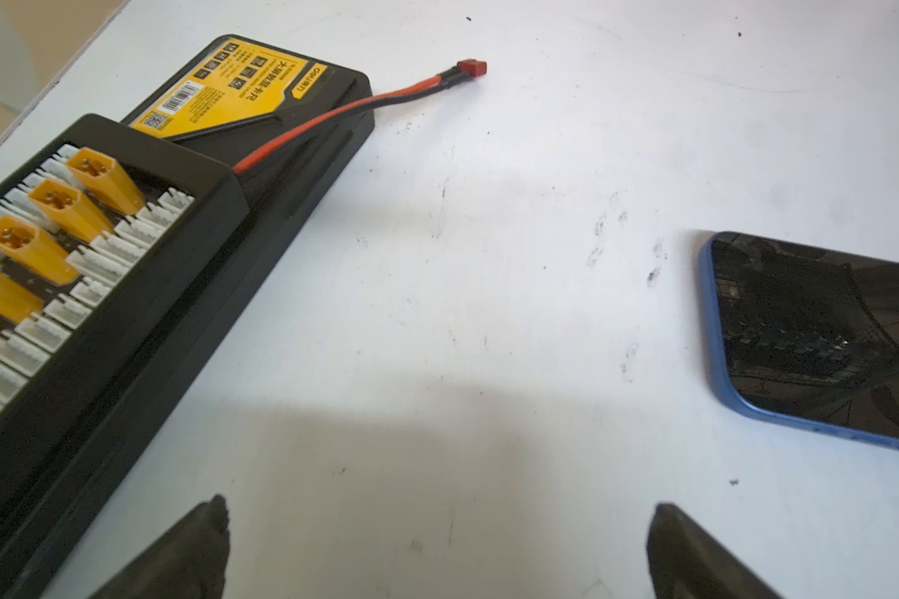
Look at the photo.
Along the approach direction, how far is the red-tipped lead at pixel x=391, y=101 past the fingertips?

About 14.6 cm.

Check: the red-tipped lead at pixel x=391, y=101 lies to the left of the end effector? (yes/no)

Yes.

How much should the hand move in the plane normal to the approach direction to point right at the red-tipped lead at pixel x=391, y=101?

Left by 2.1 cm, up by 7.2 cm.

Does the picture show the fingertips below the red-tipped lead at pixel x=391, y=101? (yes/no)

Yes.

